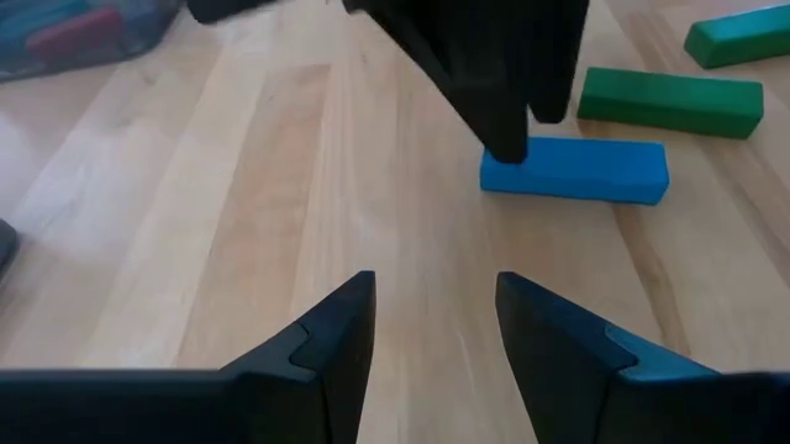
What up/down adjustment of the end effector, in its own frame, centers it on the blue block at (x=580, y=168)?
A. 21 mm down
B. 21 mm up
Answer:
B
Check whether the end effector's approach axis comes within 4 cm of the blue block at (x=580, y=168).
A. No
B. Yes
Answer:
A
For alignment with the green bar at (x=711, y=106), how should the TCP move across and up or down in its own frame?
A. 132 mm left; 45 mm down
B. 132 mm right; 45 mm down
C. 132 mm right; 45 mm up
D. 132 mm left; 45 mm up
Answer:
C
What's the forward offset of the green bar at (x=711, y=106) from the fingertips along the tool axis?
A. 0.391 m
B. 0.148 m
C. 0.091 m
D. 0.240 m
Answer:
C
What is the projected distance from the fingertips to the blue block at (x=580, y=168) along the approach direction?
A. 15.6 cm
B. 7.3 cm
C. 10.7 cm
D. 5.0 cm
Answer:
B
